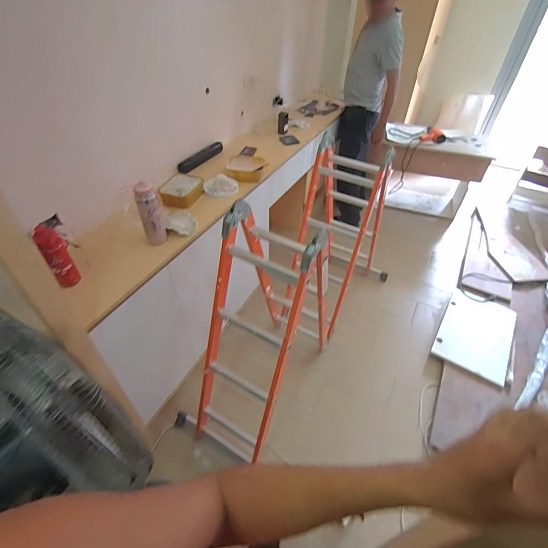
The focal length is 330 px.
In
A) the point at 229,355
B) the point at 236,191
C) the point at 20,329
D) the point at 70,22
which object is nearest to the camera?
the point at 20,329

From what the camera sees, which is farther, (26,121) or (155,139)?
(155,139)

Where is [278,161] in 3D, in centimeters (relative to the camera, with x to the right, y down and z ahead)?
(2.4, -67.2, 194.7)

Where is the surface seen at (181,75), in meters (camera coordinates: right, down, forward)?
(-0.468, -1.007, 1.644)

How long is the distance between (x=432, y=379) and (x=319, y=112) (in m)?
1.90

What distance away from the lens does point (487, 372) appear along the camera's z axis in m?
1.81

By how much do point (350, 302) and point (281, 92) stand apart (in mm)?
1520

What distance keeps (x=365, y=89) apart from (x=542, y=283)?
1770 millimetres

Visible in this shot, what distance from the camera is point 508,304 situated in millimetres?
2168

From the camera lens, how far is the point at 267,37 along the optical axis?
77.20 inches

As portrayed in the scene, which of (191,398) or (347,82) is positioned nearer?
(191,398)

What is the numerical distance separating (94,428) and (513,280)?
259.5 centimetres

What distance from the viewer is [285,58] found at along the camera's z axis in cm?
215.1

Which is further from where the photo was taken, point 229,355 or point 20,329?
point 229,355

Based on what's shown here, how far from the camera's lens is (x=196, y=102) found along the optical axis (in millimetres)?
1783

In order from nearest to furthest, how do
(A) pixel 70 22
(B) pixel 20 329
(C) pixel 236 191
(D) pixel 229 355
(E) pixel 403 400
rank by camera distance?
(B) pixel 20 329 < (A) pixel 70 22 < (C) pixel 236 191 < (E) pixel 403 400 < (D) pixel 229 355

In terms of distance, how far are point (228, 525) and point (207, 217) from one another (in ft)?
4.01

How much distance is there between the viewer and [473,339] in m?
1.98

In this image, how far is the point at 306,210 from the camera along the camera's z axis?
1.67 meters

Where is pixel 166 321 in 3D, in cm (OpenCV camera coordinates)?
(-50.3, 21.9, 154.7)

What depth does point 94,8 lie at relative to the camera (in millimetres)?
1122

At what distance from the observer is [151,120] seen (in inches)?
63.20

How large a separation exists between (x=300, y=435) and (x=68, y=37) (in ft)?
6.41
